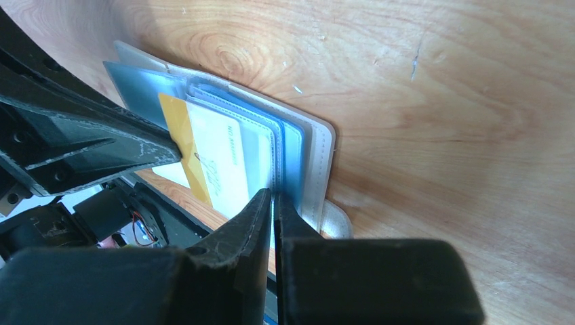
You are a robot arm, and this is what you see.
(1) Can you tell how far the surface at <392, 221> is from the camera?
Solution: 11.7 cm
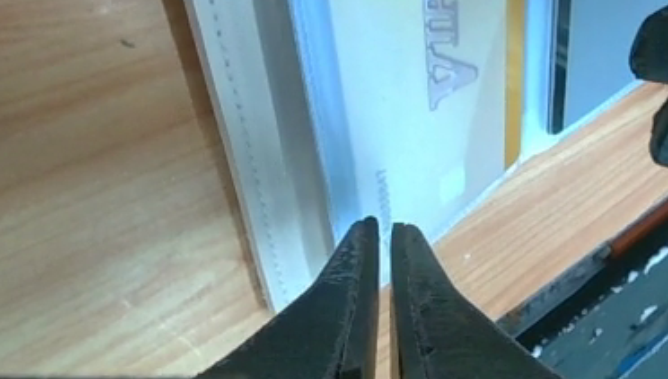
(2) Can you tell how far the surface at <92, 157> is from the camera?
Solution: 12.9 cm
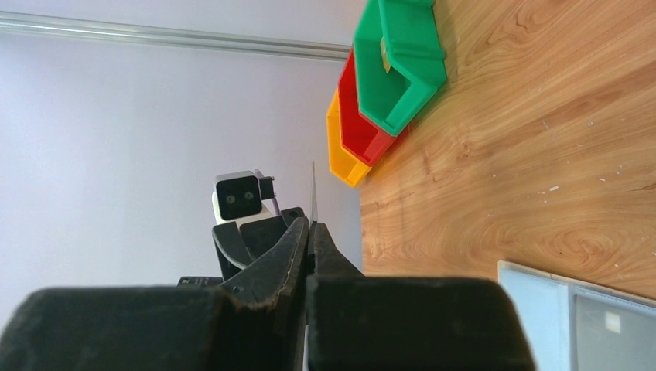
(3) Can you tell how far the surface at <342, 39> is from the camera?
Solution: 85.8 cm
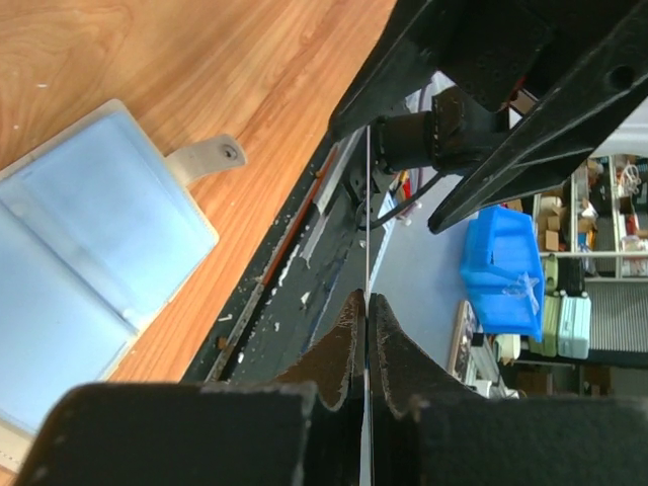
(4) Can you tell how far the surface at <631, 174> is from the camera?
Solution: 447.8 cm
